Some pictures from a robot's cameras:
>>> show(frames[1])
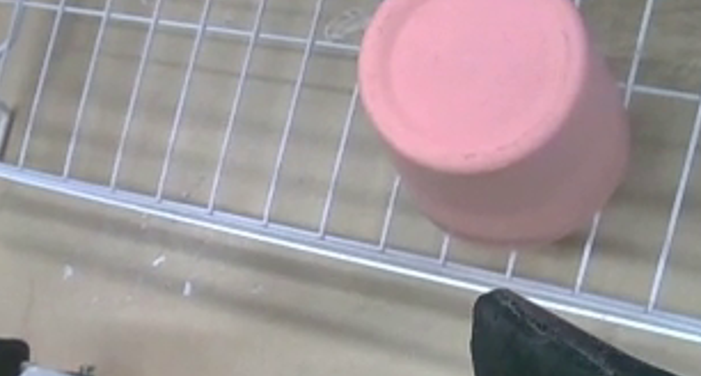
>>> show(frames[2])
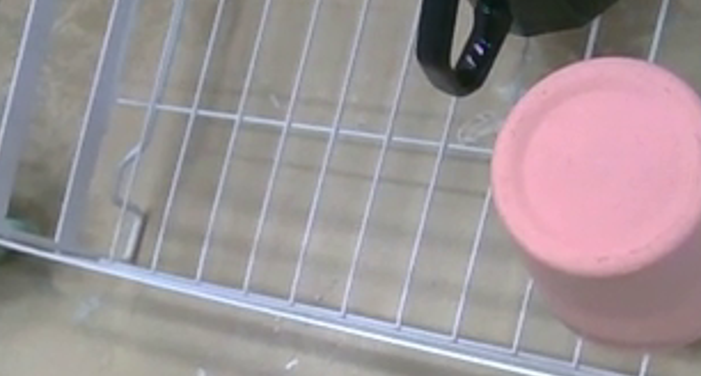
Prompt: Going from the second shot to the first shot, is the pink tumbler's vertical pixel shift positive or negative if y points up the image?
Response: positive

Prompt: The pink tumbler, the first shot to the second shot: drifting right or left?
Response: right

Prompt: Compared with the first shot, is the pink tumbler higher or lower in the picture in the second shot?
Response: lower

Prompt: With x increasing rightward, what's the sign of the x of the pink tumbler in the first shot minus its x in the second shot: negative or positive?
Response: negative

